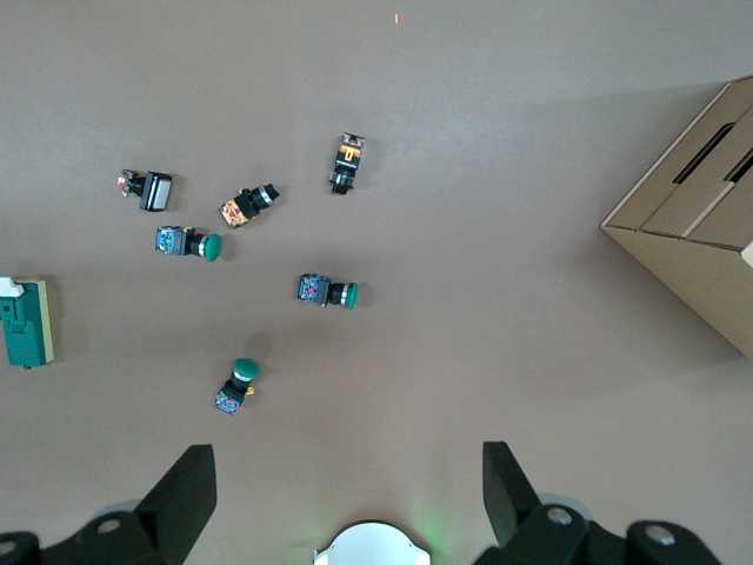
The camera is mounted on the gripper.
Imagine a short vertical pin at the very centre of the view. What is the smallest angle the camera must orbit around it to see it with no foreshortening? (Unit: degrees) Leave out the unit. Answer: 78
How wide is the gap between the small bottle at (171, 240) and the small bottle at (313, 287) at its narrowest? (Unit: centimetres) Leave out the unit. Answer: 11.3
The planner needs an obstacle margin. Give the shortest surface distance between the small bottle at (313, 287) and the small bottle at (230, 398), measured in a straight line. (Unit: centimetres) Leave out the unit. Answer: 12.0
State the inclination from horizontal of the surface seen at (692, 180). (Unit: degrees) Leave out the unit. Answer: 89
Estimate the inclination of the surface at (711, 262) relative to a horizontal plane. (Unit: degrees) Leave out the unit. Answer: 90
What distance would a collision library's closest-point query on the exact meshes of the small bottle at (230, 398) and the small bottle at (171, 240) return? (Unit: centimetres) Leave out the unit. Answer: 14.5
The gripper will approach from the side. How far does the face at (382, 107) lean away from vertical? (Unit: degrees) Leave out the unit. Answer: 90
